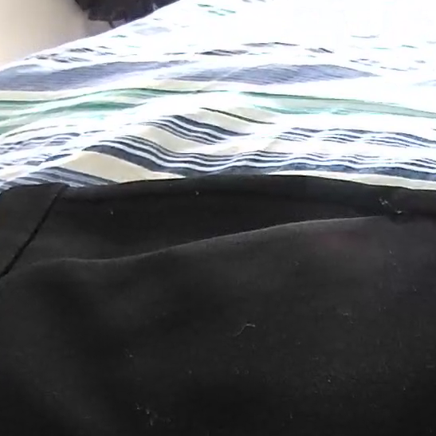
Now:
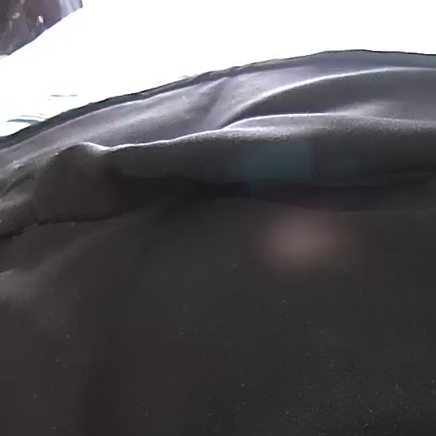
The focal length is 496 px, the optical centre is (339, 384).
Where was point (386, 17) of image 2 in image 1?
out of view
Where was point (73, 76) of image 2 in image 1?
[220, 87]
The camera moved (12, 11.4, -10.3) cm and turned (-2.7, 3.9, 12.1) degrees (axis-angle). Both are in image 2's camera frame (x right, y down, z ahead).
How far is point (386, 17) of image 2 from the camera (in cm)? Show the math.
Match in image 1: out of view, so can't triangulate
Depth ≈ 36.5 cm
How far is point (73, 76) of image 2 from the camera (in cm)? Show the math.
Match in image 1: (220, 87)
Lens distortion: too large to triangulate
Depth ≈ 35.0 cm
